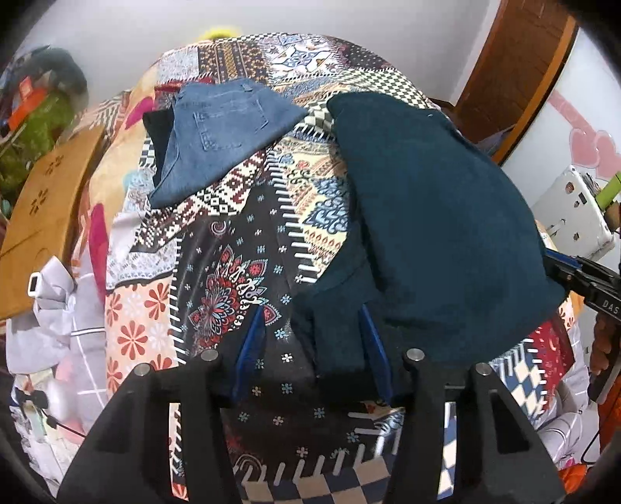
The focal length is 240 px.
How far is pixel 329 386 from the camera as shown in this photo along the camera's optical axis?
0.10 m

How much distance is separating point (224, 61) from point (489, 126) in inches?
81.79

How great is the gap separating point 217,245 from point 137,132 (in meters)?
0.38

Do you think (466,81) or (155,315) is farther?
(466,81)

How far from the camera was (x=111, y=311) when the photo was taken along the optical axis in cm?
18.8

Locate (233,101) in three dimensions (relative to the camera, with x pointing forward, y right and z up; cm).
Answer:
(36.4, -14.6, 27.8)

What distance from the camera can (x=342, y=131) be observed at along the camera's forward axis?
21.1cm

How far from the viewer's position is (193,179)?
0.28 m

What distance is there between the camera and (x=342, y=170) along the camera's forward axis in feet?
0.76

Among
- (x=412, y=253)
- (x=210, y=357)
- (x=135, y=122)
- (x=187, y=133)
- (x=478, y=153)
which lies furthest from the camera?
(x=135, y=122)

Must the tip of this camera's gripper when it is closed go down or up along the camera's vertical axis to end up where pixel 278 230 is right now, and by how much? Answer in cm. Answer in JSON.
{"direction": "up", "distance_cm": 5.0}

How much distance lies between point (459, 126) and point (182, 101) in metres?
2.35

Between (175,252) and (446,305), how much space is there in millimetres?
250

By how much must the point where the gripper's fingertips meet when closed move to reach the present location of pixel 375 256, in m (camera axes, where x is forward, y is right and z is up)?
(0.008, 0.038, 0.031)

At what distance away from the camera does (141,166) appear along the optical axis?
1.039 ft

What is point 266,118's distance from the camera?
1.049 ft

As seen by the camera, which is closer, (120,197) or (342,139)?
(342,139)

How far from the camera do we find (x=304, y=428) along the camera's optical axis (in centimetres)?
9.3

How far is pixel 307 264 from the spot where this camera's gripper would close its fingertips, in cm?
3.8

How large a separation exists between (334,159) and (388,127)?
7.3 cm

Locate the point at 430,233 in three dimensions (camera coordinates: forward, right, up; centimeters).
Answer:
(13.9, 7.6, 1.1)

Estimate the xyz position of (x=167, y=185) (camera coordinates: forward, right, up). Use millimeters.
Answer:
(273, -196, 88)

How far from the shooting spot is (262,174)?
0.750 ft

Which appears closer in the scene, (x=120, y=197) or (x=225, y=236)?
(x=225, y=236)

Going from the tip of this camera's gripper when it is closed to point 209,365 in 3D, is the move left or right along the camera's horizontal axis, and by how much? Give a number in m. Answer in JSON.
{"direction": "left", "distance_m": 0.034}

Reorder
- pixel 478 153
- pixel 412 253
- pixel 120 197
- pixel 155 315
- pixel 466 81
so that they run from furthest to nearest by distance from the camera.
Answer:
pixel 466 81 → pixel 120 197 → pixel 478 153 → pixel 155 315 → pixel 412 253

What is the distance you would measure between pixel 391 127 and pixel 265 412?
0.818 feet
